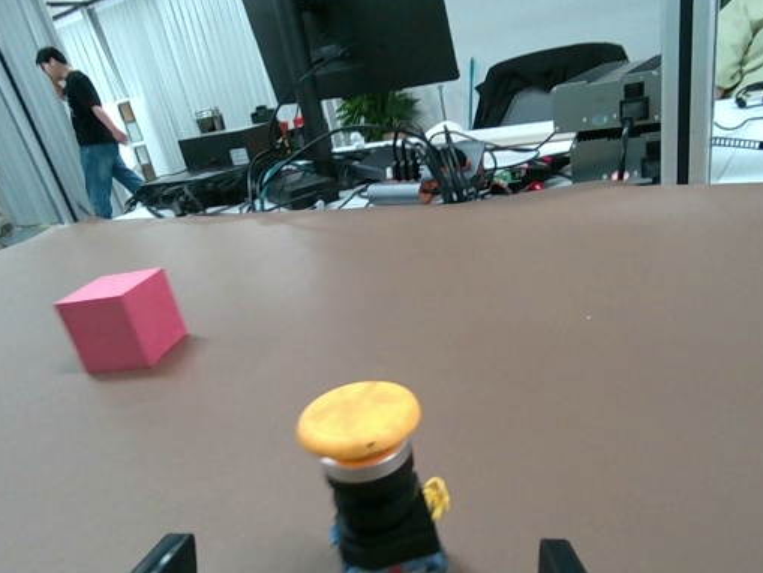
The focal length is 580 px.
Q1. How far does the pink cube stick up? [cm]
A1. About 6.0 cm.

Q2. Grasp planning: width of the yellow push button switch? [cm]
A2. About 3.5 cm.

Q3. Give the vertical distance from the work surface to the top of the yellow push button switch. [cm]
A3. About 7.8 cm.

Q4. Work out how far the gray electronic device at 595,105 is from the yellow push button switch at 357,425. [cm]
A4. About 62.9 cm.

